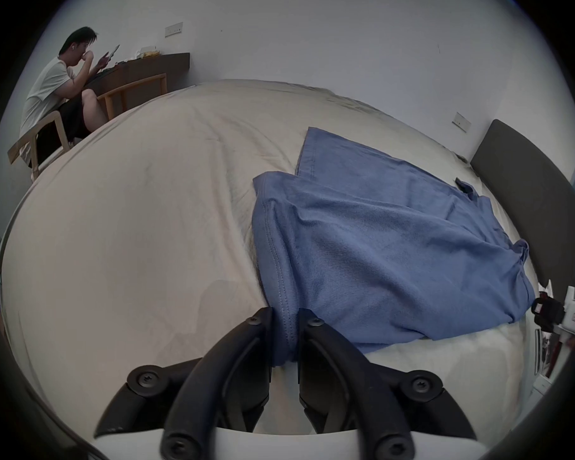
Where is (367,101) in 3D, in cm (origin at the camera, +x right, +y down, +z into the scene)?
(50.9, -81.7, 88.0)

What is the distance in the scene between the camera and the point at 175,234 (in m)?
0.144

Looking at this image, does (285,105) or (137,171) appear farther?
(285,105)

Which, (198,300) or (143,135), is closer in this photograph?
(198,300)

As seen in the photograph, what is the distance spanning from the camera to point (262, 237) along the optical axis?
5.83 inches

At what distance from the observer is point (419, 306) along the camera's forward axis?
0.127 meters

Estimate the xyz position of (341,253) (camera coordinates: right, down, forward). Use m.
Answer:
(0.047, 0.020, 0.149)

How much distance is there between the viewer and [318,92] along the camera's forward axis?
0.810 metres

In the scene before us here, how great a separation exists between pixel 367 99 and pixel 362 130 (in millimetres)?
743

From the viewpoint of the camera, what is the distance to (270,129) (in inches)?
12.33

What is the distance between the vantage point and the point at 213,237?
149 millimetres

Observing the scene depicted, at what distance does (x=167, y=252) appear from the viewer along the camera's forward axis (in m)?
0.132

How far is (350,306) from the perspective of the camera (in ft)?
0.416

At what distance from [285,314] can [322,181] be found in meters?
0.170

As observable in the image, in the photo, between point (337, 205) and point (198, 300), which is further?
point (337, 205)

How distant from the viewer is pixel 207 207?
0.553ft

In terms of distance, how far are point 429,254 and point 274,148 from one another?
26.4 cm

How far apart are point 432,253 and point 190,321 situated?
0.866 feet

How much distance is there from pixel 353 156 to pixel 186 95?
2.332ft

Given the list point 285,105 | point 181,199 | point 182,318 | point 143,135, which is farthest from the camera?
point 285,105

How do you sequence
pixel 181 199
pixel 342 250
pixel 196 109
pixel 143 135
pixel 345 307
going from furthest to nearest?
pixel 196 109
pixel 143 135
pixel 181 199
pixel 342 250
pixel 345 307

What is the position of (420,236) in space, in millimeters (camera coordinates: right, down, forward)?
(165, 8, 183)

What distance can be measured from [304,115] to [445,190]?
1.331 ft
